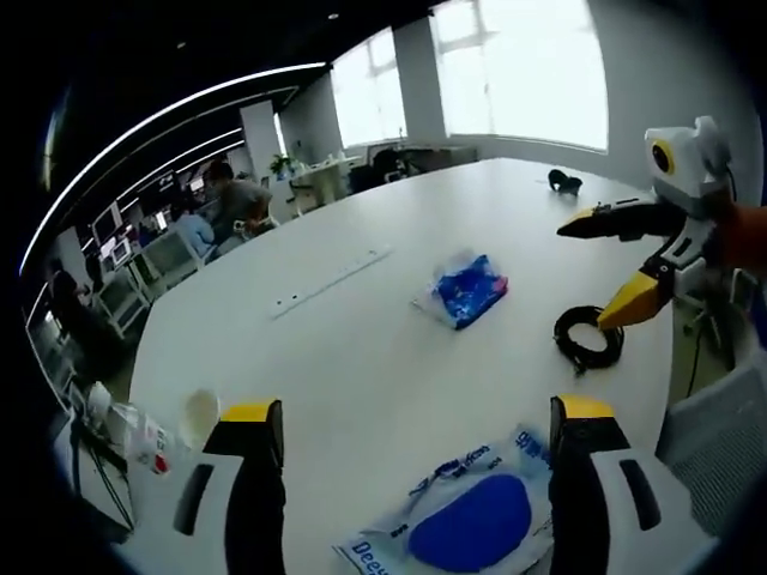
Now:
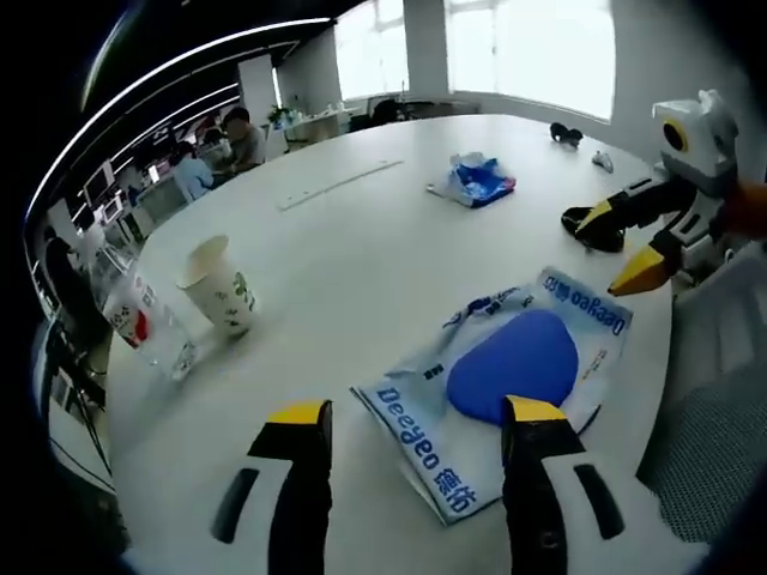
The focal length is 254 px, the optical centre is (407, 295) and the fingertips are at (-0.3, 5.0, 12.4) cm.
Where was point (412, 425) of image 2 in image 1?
[378, 569]
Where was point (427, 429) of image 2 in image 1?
[391, 570]
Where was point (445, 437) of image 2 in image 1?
out of view
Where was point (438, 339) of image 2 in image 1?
[404, 504]
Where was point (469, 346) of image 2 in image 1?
[433, 510]
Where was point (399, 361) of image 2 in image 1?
[371, 523]
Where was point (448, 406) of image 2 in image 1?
[410, 556]
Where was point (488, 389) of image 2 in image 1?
[446, 547]
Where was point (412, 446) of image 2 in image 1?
out of view
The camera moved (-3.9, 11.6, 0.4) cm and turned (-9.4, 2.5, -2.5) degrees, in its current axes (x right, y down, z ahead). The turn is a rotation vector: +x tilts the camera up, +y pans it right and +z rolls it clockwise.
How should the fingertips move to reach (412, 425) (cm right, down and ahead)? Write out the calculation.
Match in image 1: (378, 569)
Lens distortion: too large to triangulate
Estimated depth ≈ 13.5 cm
Right of the camera ≈ 0.3 cm
Down from the camera ≈ 7.6 cm
Offset = (right, down, depth) - fingertips = (0.3, 7.6, 13.5) - (-0.3, 5.0, 12.4) = (0.6, 2.6, 1.1) cm
If I closed now, would that point be between the fingertips? no
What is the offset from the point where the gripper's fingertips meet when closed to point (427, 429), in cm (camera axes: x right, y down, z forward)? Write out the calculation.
Match in image 1: (391, 570)
Lens distortion: too large to triangulate
Estimated depth ≈ 13.6 cm
Right of the camera ≈ 1.2 cm
Down from the camera ≈ 8.0 cm
Offset = (right, down, depth) - fingertips = (1.2, 8.0, 13.6) - (-0.3, 5.0, 12.4) = (1.5, 3.0, 1.2) cm
If I closed now, would that point be between the fingertips? no
